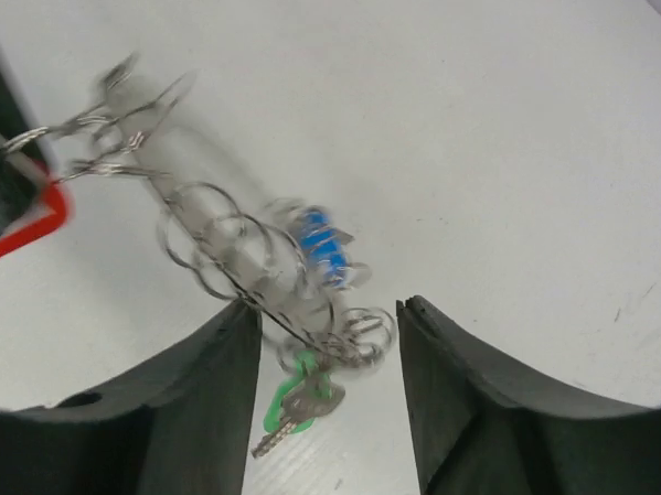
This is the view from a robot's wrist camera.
Taking depth into account, what's the distance between the blue key @ <321, 245> and the green key @ <274, 412>? Use a full sentence.
=> The real-world distance between the blue key @ <321, 245> and the green key @ <274, 412> is approximately 120mm.
I want to know how far the blue key @ <321, 245> is from the camera. Use a full sentence.
=> The camera sees the blue key @ <321, 245> at a depth of 347mm.
From where this photo was taken, how far away is the green key @ <274, 412>? Use a full sentence.
=> The green key @ <274, 412> is at a depth of 315mm.
Need depth of the spot at <426, 342> from the camera. Use a full sentence.
=> Seen from the camera, the spot at <426, 342> lies at a depth of 105mm.
Say the depth of the spot at <491, 451>. Use a full sentence.
=> The z-distance from the camera to the spot at <491, 451> is 64mm.
What depth would a depth sensor at the camera report for the spot at <162, 262>? Use a full sentence.
=> The camera sees the spot at <162, 262> at a depth of 321mm.
Could you estimate how far the spot at <82, 75> is from the camera? Use a full sentence.
=> The distance from the camera to the spot at <82, 75> is 338mm.
